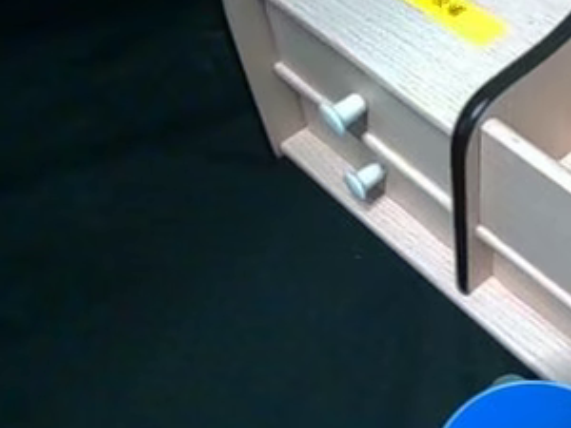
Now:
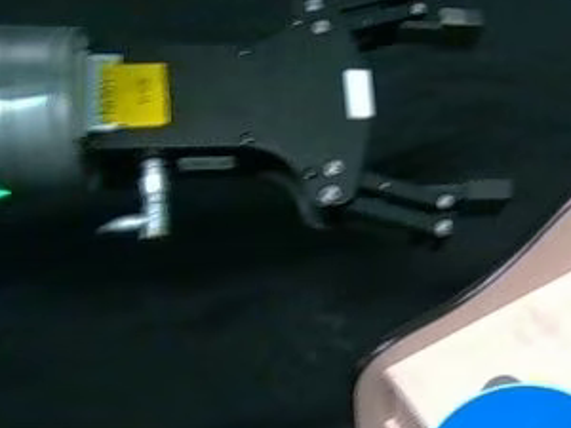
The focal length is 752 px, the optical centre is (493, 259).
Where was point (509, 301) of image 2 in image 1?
out of view
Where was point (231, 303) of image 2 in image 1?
[119, 35]
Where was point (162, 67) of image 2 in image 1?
out of view
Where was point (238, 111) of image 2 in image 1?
out of view
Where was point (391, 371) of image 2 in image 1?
out of view
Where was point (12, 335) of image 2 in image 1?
out of view
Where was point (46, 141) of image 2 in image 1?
out of view
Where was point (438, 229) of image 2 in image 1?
out of view
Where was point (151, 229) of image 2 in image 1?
out of view
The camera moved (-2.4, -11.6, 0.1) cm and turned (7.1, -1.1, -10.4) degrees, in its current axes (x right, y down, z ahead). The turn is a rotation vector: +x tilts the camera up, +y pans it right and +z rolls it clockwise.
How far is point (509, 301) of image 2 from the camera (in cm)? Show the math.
Match in image 1: out of view, so can't triangulate
Estimated depth ≈ 28.6 cm
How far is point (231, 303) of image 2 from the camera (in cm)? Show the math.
Match in image 1: (119, 35)
Lens distortion: small
Corrected for the turn = (119, 35) rotated by (-7.1, 1.1, 10.4) degrees = (185, 75)
Disparity in y = 75 - 303 = -228 px
Pixels from centre = 75 - 259 = -184 px
Depth = (focal length · move down - pixels from centre · move ahead) / disparity = (752 · (-11.6) - (-184) · 0.1) / (-228) = (-8723.2 - (-18.4)) / (-228) = -8704.8 / (-228) = 38.2 cm
